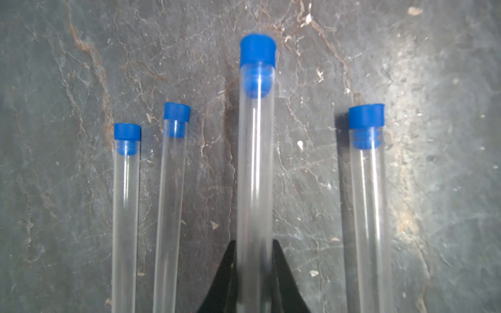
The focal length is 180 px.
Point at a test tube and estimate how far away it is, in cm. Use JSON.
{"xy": [176, 113], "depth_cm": 11.1}
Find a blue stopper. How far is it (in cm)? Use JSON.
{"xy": [368, 114], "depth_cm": 8.6}
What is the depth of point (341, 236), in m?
0.099
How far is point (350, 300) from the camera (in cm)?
9.7
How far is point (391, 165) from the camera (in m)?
0.094
